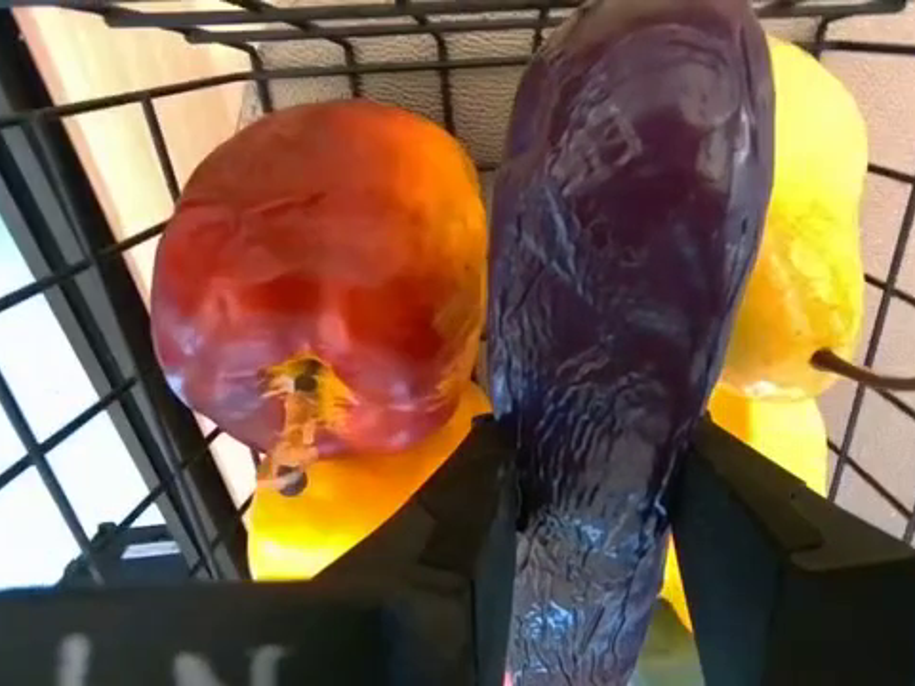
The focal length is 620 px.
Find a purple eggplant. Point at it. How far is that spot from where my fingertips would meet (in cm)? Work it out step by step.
Where the fingertips would meet: pixel (571, 448), depth ≈ 10.9 cm
Purple eggplant: pixel (633, 180), depth ≈ 7.4 cm
Forward = object depth - fingertip depth = 7.4 - 10.9 = -3.5 cm
Right of the fingertips ≈ 0.4 cm
Down from the fingertips ≈ -3.8 cm
Total distance = sqrt(forward^2 + right^2 + down^2) = sqrt((-3.5)^2 + 0.4^2 + (-3.8)^2) = 5.2 cm
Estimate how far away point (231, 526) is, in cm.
25.2
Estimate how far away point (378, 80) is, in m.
0.17
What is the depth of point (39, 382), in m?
0.22
